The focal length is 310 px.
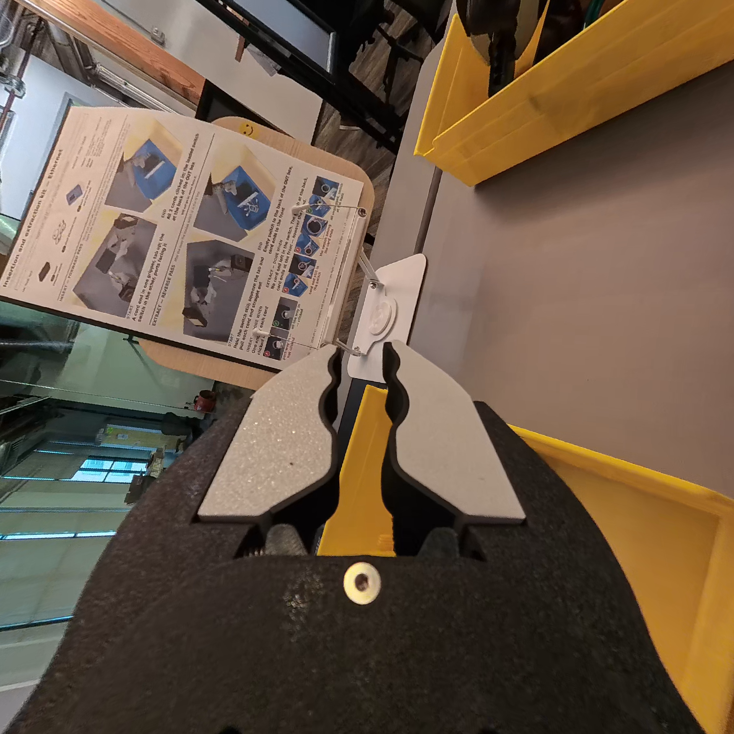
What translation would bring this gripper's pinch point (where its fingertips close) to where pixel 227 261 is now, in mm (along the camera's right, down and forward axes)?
(-178, -127, 250)

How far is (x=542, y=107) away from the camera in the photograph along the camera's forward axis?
30.9cm

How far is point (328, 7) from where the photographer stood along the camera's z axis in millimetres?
2111

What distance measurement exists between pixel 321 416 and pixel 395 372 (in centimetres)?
3.2

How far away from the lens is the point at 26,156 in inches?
107.94

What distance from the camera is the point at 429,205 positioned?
54.2 centimetres

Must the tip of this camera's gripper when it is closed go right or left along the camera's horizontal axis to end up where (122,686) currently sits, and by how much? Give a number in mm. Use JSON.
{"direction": "left", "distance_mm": 30}

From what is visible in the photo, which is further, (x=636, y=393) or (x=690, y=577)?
(x=636, y=393)

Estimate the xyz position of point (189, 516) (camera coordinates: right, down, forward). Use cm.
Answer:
(-3.6, 3.0, 6.2)

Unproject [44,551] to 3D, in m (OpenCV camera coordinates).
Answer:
(-3.839, 2.199, 3.671)

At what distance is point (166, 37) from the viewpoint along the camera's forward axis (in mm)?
3714

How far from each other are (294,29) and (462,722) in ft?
3.768

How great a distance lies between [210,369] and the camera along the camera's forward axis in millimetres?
388

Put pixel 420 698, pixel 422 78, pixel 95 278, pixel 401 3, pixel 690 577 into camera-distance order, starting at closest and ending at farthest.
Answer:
1. pixel 420 698
2. pixel 690 577
3. pixel 95 278
4. pixel 422 78
5. pixel 401 3

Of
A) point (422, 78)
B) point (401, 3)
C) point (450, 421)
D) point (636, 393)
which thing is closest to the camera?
point (450, 421)

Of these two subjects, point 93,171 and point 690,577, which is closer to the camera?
point 690,577

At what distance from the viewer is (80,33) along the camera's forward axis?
1988mm

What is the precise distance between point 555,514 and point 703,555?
0.754 ft

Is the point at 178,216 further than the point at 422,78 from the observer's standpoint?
No

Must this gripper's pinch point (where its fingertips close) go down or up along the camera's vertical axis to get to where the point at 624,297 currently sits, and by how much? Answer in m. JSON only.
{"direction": "up", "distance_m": 0.051}

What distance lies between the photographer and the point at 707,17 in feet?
0.722

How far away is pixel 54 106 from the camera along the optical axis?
2.816m

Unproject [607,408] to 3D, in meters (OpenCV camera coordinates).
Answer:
(0.197, 0.034, 0.253)

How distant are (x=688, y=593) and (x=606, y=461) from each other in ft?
0.401

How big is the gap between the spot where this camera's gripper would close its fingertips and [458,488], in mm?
86

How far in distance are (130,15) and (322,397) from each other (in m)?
5.960

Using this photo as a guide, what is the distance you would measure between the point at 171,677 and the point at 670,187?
1.315 feet
